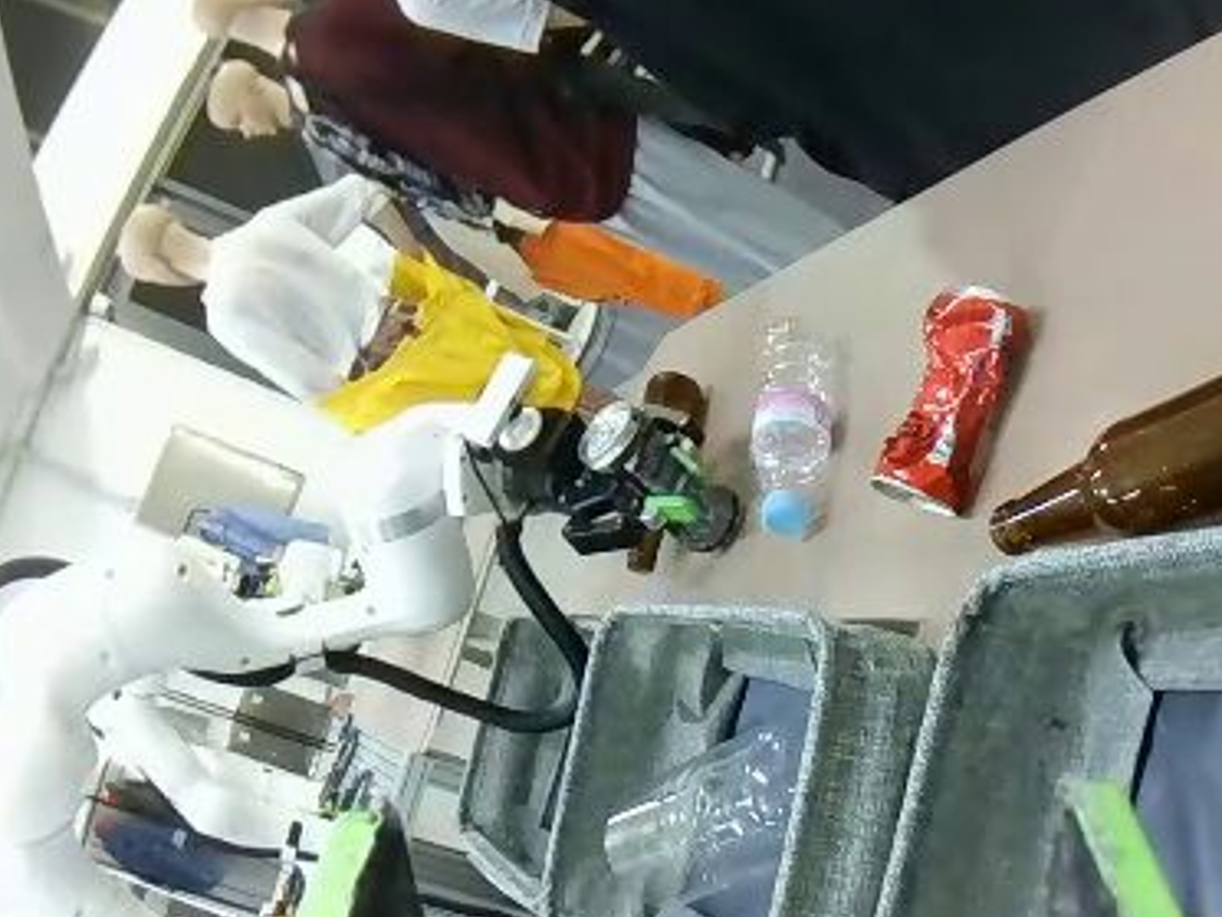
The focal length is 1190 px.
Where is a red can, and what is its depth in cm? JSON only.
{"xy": [970, 327], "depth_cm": 64.2}
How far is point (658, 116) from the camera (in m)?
2.224
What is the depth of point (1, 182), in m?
3.774
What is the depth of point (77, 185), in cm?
497.6
